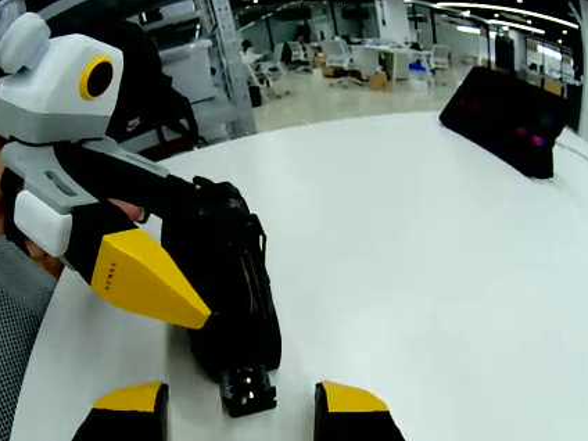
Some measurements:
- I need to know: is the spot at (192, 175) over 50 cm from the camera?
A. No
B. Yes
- A
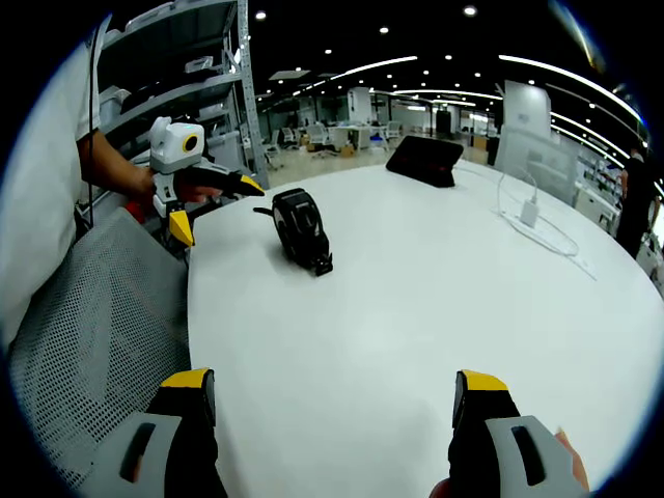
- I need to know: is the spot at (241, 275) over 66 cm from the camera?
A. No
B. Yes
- A
